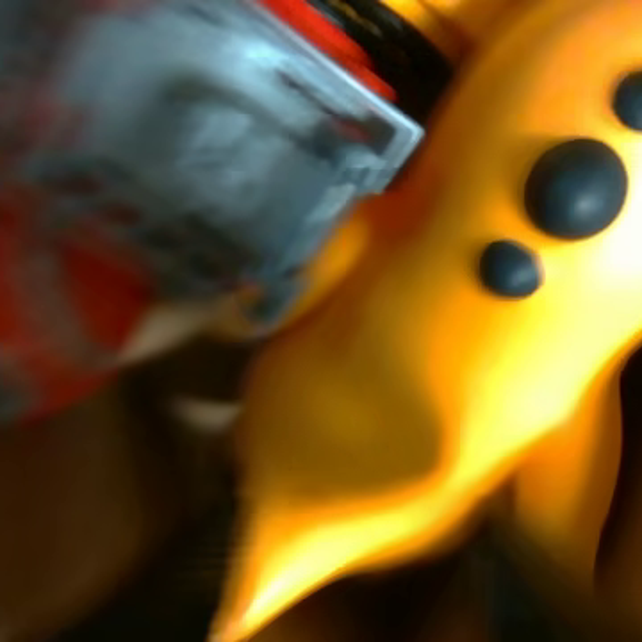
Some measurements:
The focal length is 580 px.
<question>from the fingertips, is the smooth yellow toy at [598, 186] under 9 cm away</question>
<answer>yes</answer>
